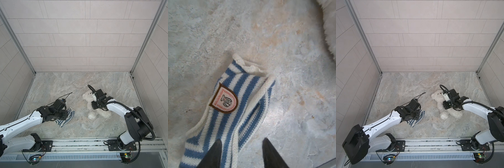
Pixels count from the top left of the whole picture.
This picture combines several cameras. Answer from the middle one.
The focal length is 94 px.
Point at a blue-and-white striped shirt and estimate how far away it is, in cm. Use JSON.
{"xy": [239, 94], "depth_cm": 13.8}
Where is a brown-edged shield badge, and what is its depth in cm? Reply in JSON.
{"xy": [225, 100], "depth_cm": 13.3}
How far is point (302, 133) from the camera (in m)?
0.187
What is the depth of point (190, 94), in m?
0.149
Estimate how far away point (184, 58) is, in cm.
14.4
